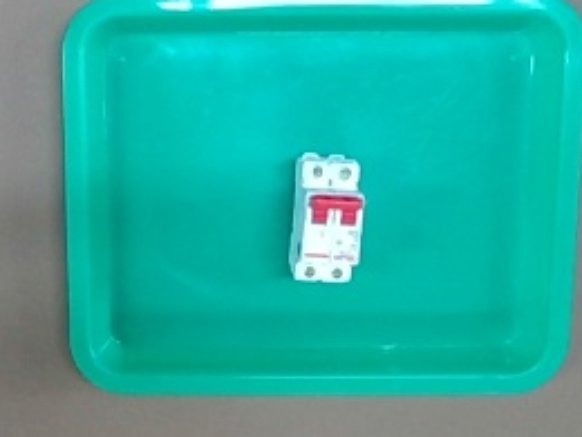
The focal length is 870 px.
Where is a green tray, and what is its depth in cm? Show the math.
Pixel: (137, 343)
Edges: (64, 196), (579, 193)
Size in pixels = √((579 - 64)² + (196 - 193)²) = 515 px
True size ≈ 33.6 cm
Distance = focal length · true size / size in pixels = 870 · 33.6 / 515 = 56.8 cm
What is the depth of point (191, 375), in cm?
58.5
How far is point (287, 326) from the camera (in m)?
0.60
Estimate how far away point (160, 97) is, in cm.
58.0
